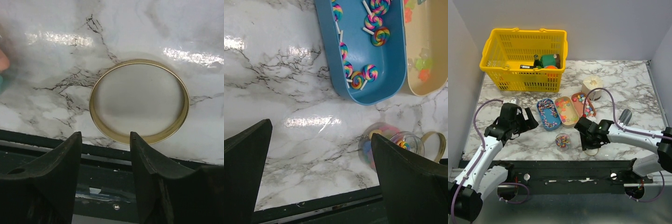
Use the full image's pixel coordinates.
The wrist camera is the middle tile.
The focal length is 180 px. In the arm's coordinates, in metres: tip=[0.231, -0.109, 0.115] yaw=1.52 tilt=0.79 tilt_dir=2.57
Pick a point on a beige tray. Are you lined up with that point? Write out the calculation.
Beige tray: at (424, 42)
Spot straight below the gripper: (287, 113)
Gap right in the image ≈ 0.236 m
Gap up in the image ≈ 0.104 m
Image right, in the arm's axes = (cos(yaw), sin(yaw)) = (cos(1.52), sin(1.52)) = (0.051, 0.999)
Image up, in the arm's axes = (-sin(yaw), cos(yaw)) = (-0.999, 0.051)
Move = gap right · image right + gap up · image up = 0.236 · (0.051, 0.999) + 0.104 · (-0.999, 0.051) = (-0.092, 0.241) m
New position = tip + move = (0.231, -0.109) + (-0.092, 0.241) = (0.139, 0.132) m
Length of the move = √((-0.092)² + 0.241²) = 0.258 m
Lined up (within 0.02 m)? 0.258 ≥ 0.02, so no
